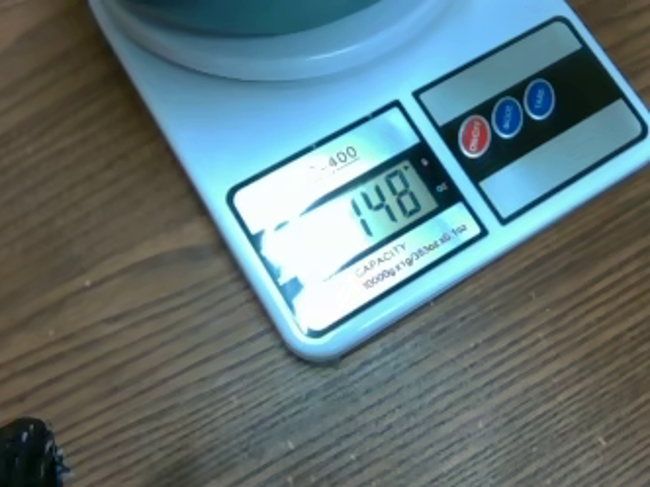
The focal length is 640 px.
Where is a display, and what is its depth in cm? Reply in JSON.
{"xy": [367, 200], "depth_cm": 20.8}
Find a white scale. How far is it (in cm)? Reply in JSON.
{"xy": [239, 112], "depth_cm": 21.5}
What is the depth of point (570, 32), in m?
0.233
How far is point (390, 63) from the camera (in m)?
0.223
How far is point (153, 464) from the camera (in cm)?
19.4
